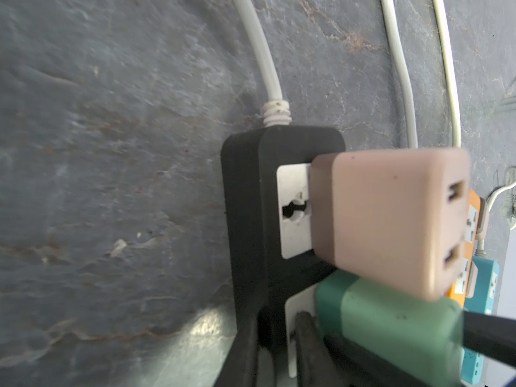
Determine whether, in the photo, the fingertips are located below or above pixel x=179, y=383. Above.
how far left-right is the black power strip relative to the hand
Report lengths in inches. Left: 0.3 inches.
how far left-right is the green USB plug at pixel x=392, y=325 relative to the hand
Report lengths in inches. Right: 1.6 inches.
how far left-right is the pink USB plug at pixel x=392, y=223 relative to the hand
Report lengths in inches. Right: 1.4 inches.
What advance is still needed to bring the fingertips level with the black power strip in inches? 0.6 inches.
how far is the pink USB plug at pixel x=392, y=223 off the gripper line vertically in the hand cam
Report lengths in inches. Up: 2.0 inches.
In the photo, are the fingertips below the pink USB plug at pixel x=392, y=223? Yes.
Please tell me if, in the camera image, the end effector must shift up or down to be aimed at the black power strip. Up.
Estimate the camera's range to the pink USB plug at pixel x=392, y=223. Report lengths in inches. 2.6 inches.
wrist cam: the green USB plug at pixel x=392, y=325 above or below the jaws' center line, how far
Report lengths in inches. Up: 0.8 inches.
